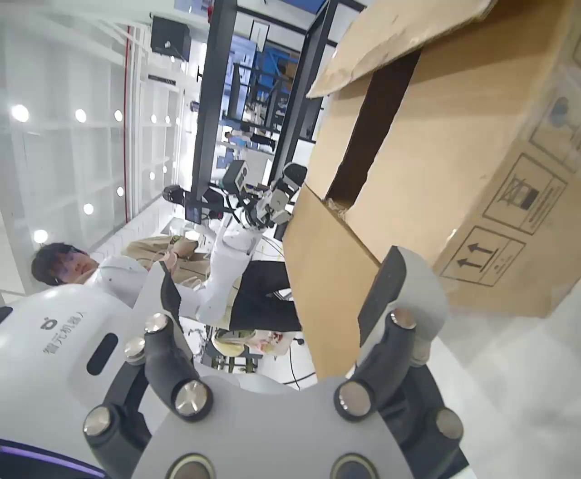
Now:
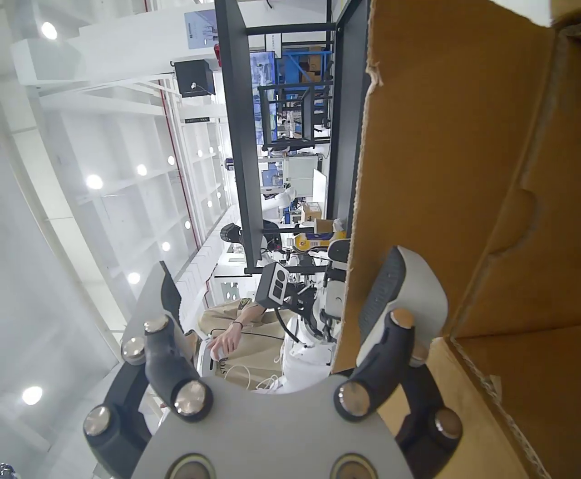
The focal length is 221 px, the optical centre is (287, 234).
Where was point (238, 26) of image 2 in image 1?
[231, 3]
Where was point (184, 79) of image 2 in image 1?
[159, 35]
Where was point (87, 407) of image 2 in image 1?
out of view
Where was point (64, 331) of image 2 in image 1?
out of view
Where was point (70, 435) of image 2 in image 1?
out of view
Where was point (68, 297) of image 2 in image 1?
out of view
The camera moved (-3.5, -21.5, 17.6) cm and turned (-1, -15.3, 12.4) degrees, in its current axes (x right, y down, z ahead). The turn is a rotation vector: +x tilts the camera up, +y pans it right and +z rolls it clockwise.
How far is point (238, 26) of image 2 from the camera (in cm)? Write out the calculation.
In image 1: (231, 3)
Lens distortion: too large to triangulate
Estimated depth ≈ 55.8 cm
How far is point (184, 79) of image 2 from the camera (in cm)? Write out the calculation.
In image 1: (159, 35)
Lens distortion: too large to triangulate
Estimated depth ≈ 301.8 cm
